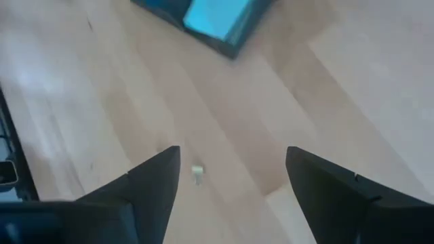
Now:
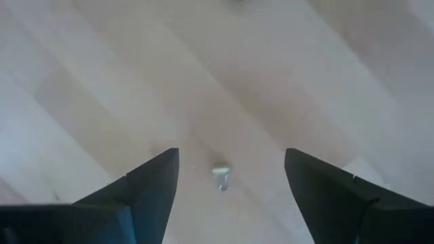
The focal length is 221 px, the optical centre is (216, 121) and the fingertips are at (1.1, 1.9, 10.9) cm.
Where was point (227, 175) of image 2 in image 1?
[201, 175]
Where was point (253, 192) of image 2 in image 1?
[217, 192]
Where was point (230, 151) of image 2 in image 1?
[207, 157]
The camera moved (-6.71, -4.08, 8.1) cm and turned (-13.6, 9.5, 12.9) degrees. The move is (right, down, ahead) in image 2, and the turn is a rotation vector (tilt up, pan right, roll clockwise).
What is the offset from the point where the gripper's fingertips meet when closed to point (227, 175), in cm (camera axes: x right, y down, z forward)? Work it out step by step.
Match in image 1: (201, 175)
Lens distortion: small
Without the rotation = (201, 175) rotated by (13.6, -9.5, -12.9) degrees = (171, 128)
Disparity in x = 171 - 227 = -56 px
Pixels from centre = 171 - 216 = -45 px
Depth = (focal length × move right - pixels from centre × move ahead) / disparity = (221 × (-6.71) - (-45) × 8.1) / (-56) = (-1482.91 - (-364.5)) / (-56) = -1118.41 / (-56) = 20.0 cm
Right of the camera = (x - centre x) × depth / focal length = (227 - 216) × 20.0 / 221 = 1.0 cm
Down from the camera = (y - centre y) × depth / focal length = (175 - 121) × 20.0 / 221 = 4.9 cm
From the fingertips = (right, down, depth) - fingertips = (1.0, 4.9, 20.0) - (1.1, 1.9, 10.9) = (-0.1, 3.0, 9.1) cm
Between the fingers? no
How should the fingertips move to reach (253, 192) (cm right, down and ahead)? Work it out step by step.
Match in image 1: (217, 192)
Lens distortion: small
Without the rotation = (217, 192) rotated by (13.6, -9.5, -12.9) degrees = (191, 140)
Disparity in x = 191 - 253 = -62 px
Pixels from centre = 191 - 216 = -25 px
Depth = (focal length × move right - pixels from centre × move ahead) / disparity = (221 × (-6.71) - (-25) × 8.1) / (-62) = (-1482.91 - (-202.5)) / (-62) = -1280.41 / (-62) = 20.7 cm
Right of the camera = (x - centre x) × depth / focal length = (253 - 216) × 20.7 / 221 = 3.5 cm
Down from the camera = (y - centre y) × depth / focal length = (192 - 121) × 20.7 / 221 = 6.7 cm
From the fingertips = (right, down, depth) - fingertips = (3.5, 6.7, 20.7) - (1.1, 1.9, 10.9) = (2.4, 4.8, 9.8) cm
Between the fingers? no
